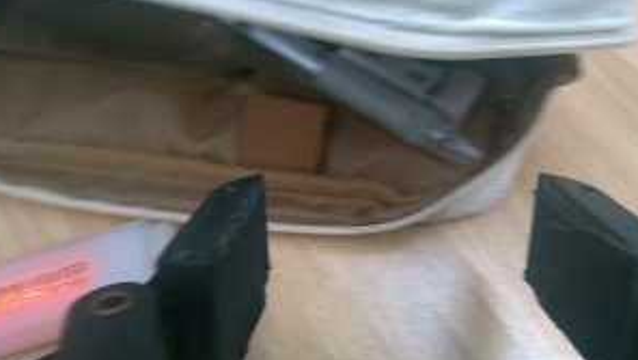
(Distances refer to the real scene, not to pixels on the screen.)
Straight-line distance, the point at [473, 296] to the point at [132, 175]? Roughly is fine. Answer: 11 cm.
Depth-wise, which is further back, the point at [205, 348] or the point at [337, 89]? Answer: The point at [337, 89].
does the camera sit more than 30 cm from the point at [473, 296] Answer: No.
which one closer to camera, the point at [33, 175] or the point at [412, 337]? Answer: The point at [412, 337].
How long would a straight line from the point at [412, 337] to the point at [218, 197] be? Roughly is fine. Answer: 7 cm.
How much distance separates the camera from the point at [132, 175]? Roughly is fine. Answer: 15 cm.
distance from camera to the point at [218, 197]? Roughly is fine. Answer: 9 cm.
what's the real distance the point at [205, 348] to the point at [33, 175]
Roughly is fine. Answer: 11 cm.
